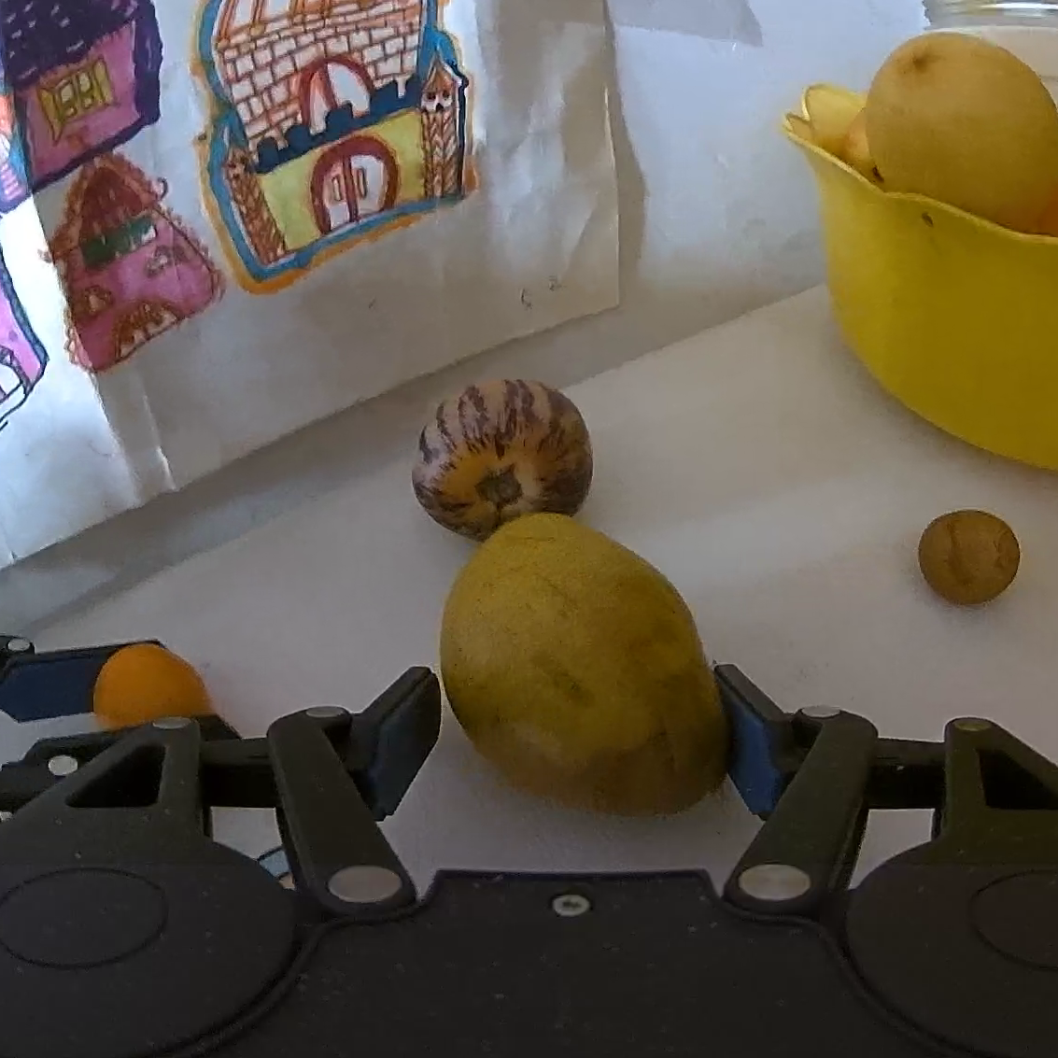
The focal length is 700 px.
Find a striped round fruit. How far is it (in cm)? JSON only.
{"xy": [503, 470], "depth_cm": 18.9}
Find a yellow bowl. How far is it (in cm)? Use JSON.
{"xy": [1031, 358], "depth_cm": 16.3}
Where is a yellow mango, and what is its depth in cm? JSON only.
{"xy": [573, 656], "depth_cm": 11.1}
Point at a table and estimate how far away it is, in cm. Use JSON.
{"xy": [844, 638], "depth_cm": 17.3}
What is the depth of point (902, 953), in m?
0.04
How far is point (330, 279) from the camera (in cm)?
19.4
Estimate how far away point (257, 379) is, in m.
0.20
